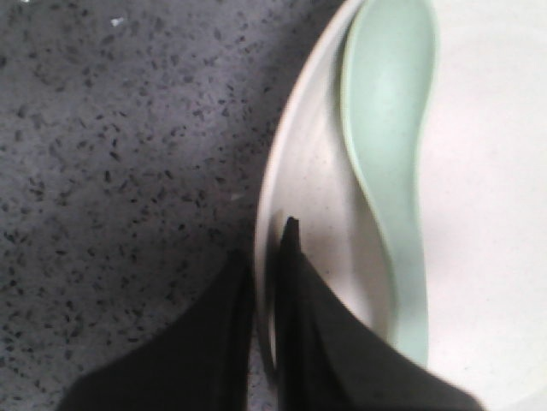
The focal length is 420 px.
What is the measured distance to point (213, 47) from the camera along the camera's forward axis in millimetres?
135

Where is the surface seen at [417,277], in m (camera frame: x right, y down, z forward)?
(0.052, 0.033, 0.152)

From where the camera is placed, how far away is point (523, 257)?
17.9 centimetres

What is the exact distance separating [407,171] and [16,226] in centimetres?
12.1

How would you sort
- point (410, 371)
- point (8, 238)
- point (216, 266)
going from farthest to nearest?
point (216, 266) > point (8, 238) > point (410, 371)

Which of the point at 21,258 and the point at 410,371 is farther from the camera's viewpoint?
the point at 21,258

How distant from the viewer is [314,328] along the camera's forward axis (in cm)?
7.9

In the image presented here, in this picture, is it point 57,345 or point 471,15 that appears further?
point 471,15

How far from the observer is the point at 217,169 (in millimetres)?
138

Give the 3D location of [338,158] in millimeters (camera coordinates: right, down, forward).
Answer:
(22, -9, 143)

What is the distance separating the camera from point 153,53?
0.424 ft

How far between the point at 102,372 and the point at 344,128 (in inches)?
3.92

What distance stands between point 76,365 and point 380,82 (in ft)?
0.416

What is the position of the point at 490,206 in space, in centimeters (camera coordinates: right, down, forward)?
(8.8, 0.8, 17.2)

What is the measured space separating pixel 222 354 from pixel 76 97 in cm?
9.0

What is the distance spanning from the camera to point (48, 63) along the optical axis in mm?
120

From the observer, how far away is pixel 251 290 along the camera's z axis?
0.114 m

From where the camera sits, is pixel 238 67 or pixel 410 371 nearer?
pixel 410 371

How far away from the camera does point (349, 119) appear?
5.20 inches

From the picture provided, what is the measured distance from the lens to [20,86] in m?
0.118

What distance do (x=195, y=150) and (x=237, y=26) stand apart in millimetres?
42

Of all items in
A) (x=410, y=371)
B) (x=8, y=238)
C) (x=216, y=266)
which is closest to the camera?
(x=410, y=371)

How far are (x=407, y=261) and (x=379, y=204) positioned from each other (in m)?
0.025
